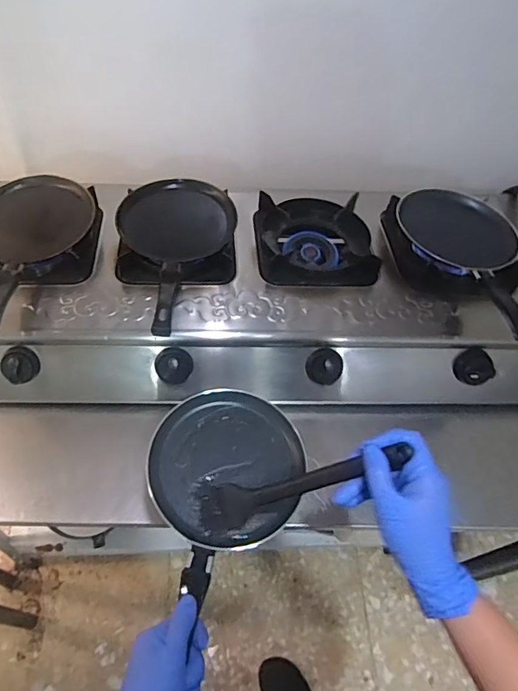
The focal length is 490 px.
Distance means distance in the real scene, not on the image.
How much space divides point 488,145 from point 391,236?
1.606 ft

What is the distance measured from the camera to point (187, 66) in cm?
91.5

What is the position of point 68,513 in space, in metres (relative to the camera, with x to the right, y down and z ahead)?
(-0.260, 0.222, 0.654)

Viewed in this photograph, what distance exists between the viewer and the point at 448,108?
1.043 m

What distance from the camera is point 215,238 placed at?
0.706m

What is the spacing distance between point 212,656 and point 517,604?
79.3 centimetres

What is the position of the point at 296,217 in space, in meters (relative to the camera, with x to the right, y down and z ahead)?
(0.057, -0.217, 0.800)

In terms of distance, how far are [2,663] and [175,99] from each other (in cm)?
133.4

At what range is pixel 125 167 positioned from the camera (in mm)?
1055

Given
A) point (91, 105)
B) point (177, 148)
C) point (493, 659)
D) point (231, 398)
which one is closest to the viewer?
point (493, 659)

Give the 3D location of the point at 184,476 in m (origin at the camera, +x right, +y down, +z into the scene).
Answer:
(-0.091, 0.149, 0.578)

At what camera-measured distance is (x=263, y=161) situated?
1.066 metres

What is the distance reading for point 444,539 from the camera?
43.8 centimetres

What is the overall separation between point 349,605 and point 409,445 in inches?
42.45

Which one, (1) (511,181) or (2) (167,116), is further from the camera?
(1) (511,181)

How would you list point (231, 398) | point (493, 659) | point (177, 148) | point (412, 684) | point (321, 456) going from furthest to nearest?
1. point (412, 684)
2. point (177, 148)
3. point (321, 456)
4. point (231, 398)
5. point (493, 659)

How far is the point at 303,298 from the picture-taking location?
0.707 metres

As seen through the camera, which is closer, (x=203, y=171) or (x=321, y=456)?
(x=321, y=456)

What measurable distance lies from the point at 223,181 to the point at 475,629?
0.946m

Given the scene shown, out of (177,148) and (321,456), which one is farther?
(177,148)

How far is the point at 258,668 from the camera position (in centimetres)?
123.8

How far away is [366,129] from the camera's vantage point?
3.522 feet

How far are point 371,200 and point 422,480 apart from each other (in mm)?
515
